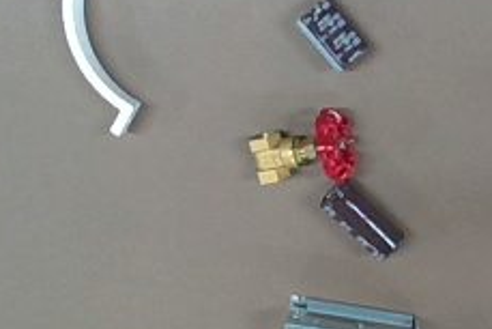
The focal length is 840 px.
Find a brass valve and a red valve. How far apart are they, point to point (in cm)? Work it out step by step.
Brass valve: pixel (278, 153), depth ≈ 59.9 cm
Red valve: pixel (336, 147), depth ≈ 57.8 cm
Difference in the image plane ≈ 4.2 cm
Depth difference = 59.9 - 57.8 = 2.1 cm
Distance = √(difference in the image plane² + depth difference²) = √(4.2² + 2.1²) = 4.7 cm
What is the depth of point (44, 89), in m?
0.621
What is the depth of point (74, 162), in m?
0.632
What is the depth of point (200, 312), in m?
0.654
